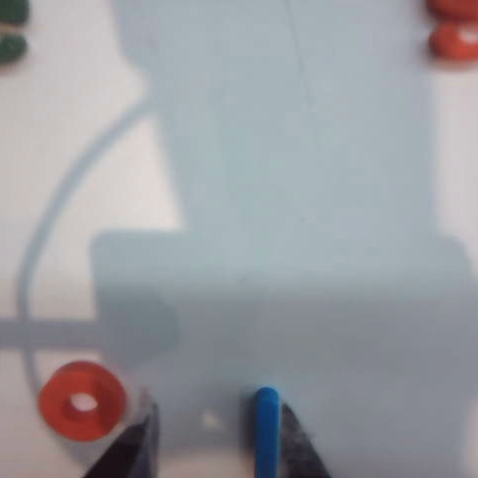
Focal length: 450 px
What's the distance to the blue bar at (267, 397) from the camera position in inches? Return JSON. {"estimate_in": 5.4}
How far to the left or right of where the gripper is pointing is the blue bar at (267, 397) in inches? Return JSON. Positive means right. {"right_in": 0.4}
